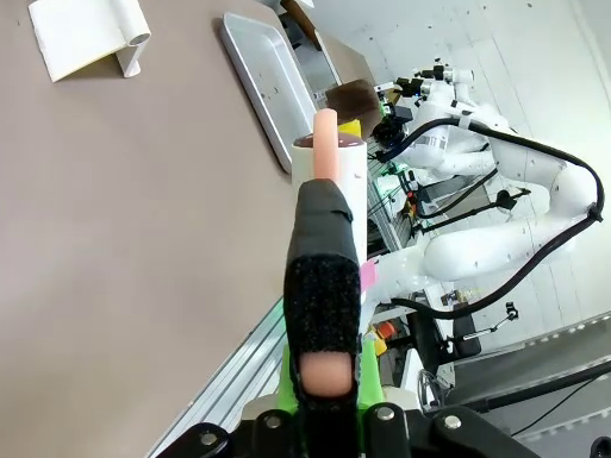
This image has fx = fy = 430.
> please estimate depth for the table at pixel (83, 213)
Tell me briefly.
The distance from the camera to the table at pixel (83, 213) is 14.5 in.
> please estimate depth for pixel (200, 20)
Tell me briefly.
The distance from the camera to pixel (200, 20) is 27.6 in.
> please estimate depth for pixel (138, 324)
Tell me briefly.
The distance from the camera to pixel (138, 324) is 15.2 in.
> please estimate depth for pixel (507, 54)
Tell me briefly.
The distance from the camera to pixel (507, 54) is 133.9 in.
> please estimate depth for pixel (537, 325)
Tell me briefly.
The distance from the camera to pixel (537, 325) is 161.9 in.
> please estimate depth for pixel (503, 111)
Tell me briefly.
The distance from the camera to pixel (503, 111) is 141.7 in.
